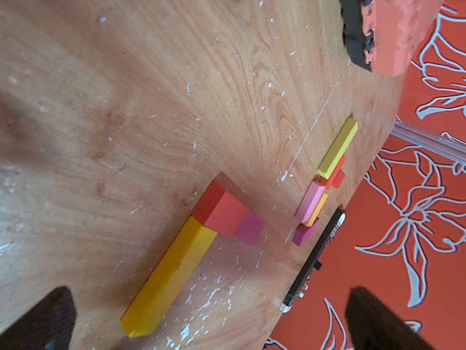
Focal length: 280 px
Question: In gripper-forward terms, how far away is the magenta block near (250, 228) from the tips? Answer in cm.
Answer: 14.9

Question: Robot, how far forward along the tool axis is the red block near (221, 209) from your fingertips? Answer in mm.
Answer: 110

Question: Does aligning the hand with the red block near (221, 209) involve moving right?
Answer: Yes

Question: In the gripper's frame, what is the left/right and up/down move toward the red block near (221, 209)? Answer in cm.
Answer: 1.1 to the right / 5.4 down

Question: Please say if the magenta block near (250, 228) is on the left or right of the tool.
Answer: right

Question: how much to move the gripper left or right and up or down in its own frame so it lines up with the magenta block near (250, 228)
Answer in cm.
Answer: 4.2 to the right / 10.8 down

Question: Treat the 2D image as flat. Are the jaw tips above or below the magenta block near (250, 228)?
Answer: Below

